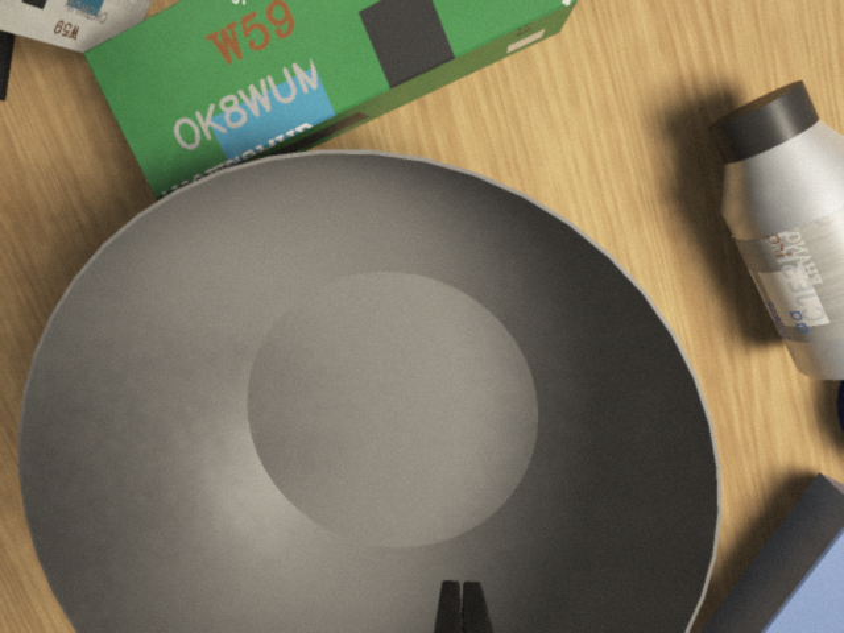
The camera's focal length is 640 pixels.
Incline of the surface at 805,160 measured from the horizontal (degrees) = 27
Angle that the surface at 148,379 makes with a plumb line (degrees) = 36
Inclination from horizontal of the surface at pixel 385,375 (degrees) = 0
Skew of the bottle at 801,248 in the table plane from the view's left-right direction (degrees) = 60
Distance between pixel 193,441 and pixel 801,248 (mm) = 235
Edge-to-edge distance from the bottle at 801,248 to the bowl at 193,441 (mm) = 48
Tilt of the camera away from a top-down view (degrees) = 14
